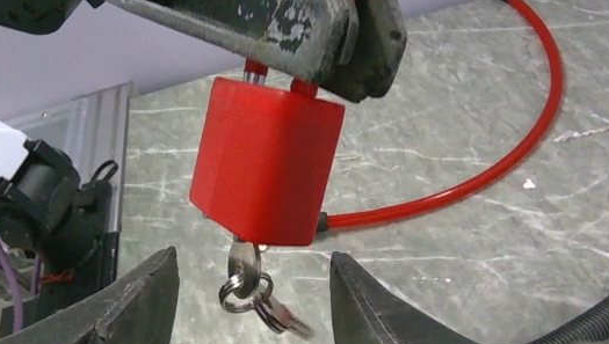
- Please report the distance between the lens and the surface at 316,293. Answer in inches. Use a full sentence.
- Seen from the camera, the surface at 316,293 lies at a depth of 18.6 inches.
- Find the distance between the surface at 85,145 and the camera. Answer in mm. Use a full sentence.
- The surface at 85,145 sits 674 millimeters from the camera.
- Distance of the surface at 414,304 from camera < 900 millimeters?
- Yes
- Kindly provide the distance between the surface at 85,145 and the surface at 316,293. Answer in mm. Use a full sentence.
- The direct distance between the surface at 85,145 and the surface at 316,293 works out to 402 millimeters.
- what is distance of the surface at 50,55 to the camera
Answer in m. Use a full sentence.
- Relative to the camera, the surface at 50,55 sits at a depth of 0.695 meters.
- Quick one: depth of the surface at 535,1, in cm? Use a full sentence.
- The z-distance from the camera to the surface at 535,1 is 70.3 centimeters.
